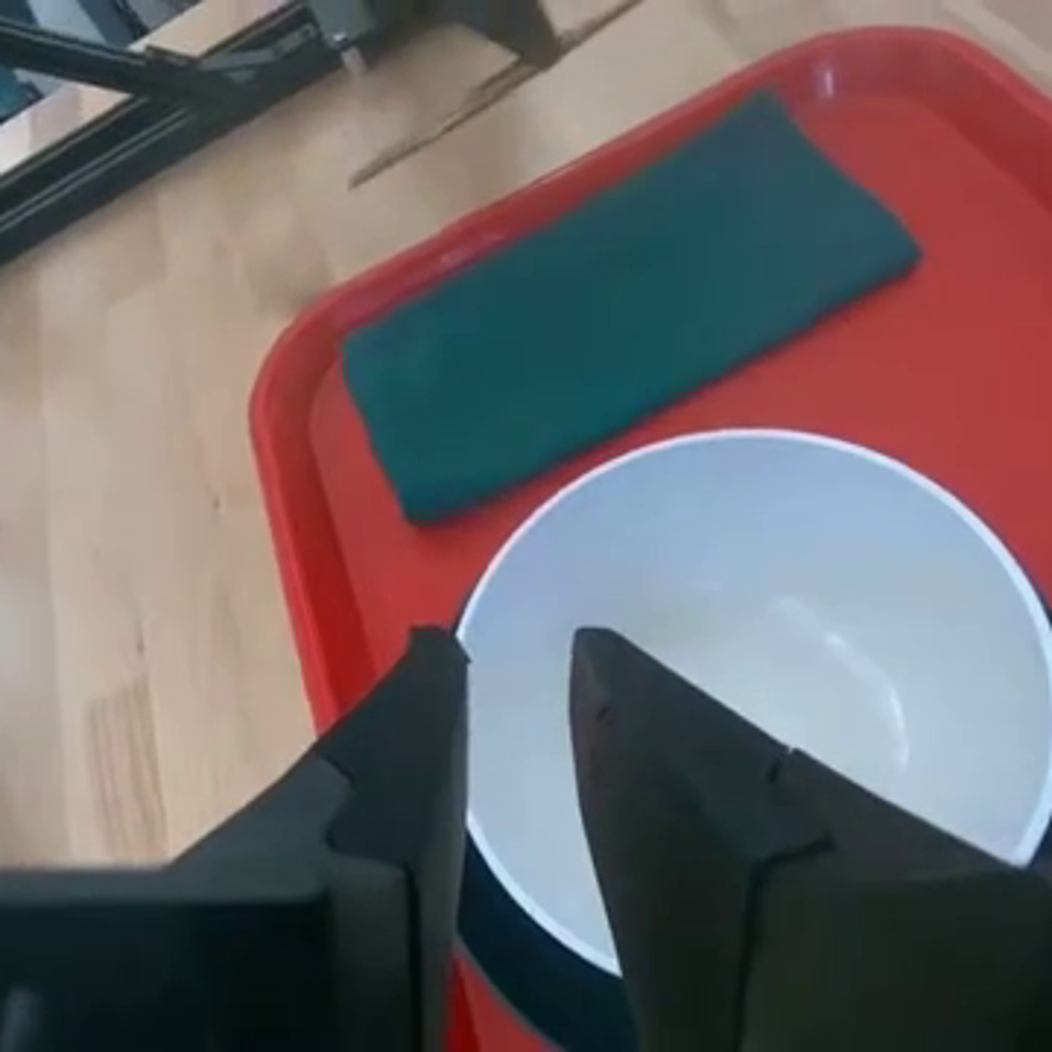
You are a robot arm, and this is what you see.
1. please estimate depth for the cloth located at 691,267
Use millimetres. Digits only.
410
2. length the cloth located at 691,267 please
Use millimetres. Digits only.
236
